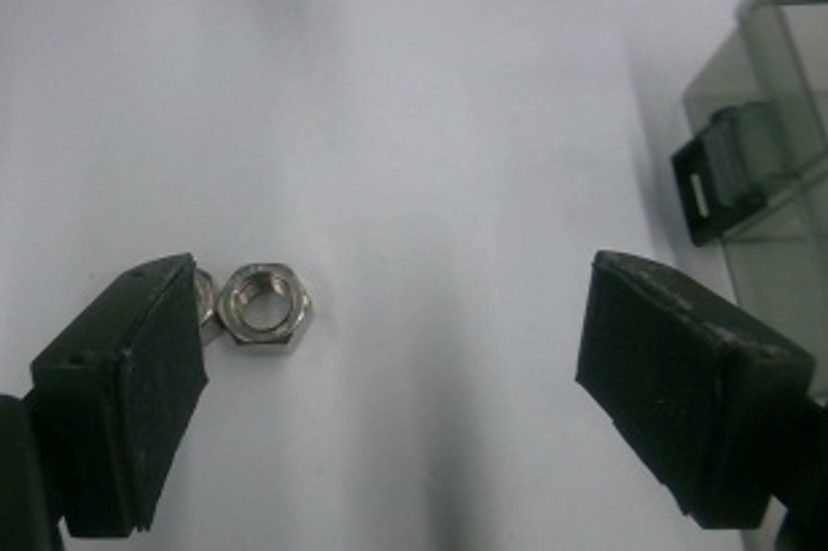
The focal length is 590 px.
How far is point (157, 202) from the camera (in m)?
0.161
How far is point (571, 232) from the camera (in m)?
0.161
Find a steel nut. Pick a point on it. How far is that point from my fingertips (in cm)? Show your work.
Where the fingertips would meet: at (397, 343), depth ≈ 11.2 cm
Steel nut: at (259, 280), depth ≈ 14.6 cm
Ahead = object depth − fingertip depth = 14.6 − 11.2 = 3.4 cm
Right of the fingertips ≈ -3.2 cm
Down from the fingertips ≈ -1.3 cm
Distance = √(ahead² + right² + down²) = √(3.4² + (-3.2)² + (-1.3)²) = 4.8 cm
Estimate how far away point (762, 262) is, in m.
0.140
